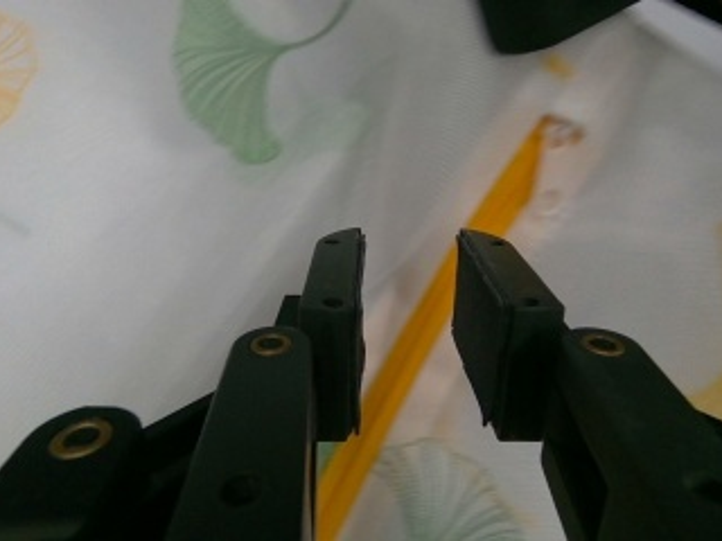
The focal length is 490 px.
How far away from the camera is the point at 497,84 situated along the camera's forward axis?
181mm

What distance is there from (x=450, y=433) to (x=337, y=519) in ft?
0.121

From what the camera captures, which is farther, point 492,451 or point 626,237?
point 626,237

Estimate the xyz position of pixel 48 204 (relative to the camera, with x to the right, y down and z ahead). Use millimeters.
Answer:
(-92, -20, 148)

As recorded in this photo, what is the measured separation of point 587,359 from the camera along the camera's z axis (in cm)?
6.7

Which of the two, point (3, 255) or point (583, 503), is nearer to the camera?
point (583, 503)

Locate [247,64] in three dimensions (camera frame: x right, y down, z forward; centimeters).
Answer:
(-4.2, -7.7, 18.4)

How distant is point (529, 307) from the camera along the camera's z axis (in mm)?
73

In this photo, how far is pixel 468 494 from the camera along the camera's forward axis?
12.8 cm

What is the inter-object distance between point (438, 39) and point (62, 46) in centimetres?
13.6

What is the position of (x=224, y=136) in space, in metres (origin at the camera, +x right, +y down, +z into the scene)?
(-0.046, -0.045, 0.167)

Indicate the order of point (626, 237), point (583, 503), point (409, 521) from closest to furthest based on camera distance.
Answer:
point (583, 503) < point (409, 521) < point (626, 237)

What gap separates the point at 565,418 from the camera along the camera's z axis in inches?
2.77

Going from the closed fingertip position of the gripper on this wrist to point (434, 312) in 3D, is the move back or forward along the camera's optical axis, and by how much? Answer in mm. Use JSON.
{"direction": "forward", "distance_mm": 40}

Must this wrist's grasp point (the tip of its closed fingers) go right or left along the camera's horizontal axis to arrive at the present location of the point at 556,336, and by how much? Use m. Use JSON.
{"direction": "right", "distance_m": 0.021}

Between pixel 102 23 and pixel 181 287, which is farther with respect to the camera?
pixel 102 23

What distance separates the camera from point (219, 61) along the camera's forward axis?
0.598 ft

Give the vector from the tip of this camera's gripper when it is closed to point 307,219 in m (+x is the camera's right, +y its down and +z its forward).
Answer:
(-0.025, -0.012, 0.049)

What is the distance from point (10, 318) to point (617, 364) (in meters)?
0.144

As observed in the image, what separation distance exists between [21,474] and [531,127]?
0.175m

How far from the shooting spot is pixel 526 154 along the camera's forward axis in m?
0.175

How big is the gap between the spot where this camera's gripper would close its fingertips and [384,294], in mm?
43

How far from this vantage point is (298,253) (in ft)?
0.495

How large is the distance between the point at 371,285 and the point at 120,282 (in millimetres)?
71

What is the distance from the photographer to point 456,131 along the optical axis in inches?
6.91

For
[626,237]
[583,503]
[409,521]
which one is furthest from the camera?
[626,237]

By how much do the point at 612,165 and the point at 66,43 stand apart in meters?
0.201
